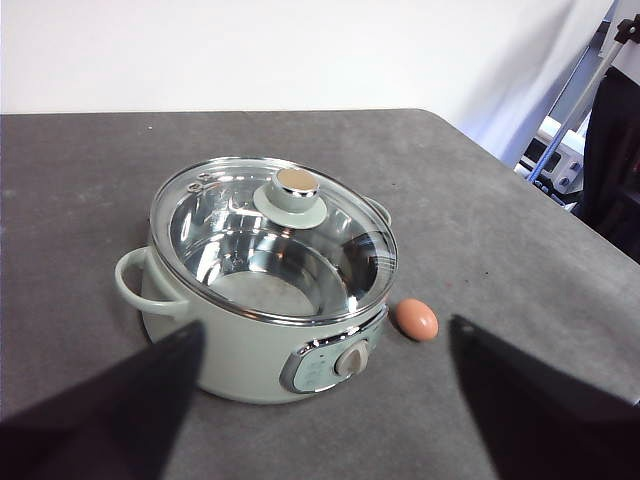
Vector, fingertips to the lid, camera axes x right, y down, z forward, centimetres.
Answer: [-7.3, -3.3, 38.8]
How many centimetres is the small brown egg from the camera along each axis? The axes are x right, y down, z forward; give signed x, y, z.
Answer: [11.0, 9.7, 55.9]
